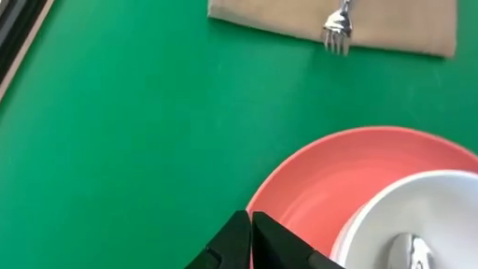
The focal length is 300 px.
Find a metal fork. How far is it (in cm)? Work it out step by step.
Location: (337, 26)
Edge pixels: (323, 27), (352, 27)
Apparent size = 352 − 323 = 29 px
True size ≈ 2.8 cm
Distance from the camera = focal length × true size / apparent size = 300 × 2.8 / 29 = 29.0 cm
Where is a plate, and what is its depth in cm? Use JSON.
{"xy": [337, 172], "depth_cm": 26.7}
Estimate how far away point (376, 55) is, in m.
0.29
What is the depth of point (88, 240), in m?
0.25
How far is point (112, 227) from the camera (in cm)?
25.6
